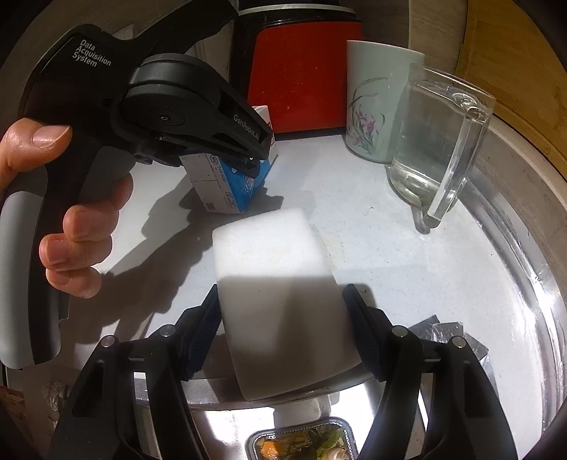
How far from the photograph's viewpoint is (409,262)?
146 mm

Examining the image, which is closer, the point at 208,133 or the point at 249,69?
the point at 208,133

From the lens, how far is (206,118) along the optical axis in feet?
0.238

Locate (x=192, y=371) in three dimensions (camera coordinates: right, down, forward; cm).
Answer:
(-3.3, 5.0, 6.2)

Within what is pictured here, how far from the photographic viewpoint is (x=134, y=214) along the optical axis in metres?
0.212

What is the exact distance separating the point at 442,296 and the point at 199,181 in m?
0.206

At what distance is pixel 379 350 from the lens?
6.4 cm

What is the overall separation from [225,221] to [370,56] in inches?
8.19

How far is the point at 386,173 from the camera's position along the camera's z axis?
215 mm

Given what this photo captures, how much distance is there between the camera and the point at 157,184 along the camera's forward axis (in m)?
0.244

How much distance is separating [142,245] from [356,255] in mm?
192

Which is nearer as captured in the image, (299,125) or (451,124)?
(451,124)

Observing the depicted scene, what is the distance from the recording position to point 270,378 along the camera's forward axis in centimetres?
8.0

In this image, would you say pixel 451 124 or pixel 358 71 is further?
pixel 358 71

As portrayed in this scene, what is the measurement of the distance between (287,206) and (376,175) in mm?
106

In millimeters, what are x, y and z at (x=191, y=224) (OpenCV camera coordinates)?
(-85, -8, 192)

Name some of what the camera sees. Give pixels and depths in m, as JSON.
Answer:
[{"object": "white foam block", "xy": [280, 303], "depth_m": 0.097}]

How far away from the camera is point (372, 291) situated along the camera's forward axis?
0.136m
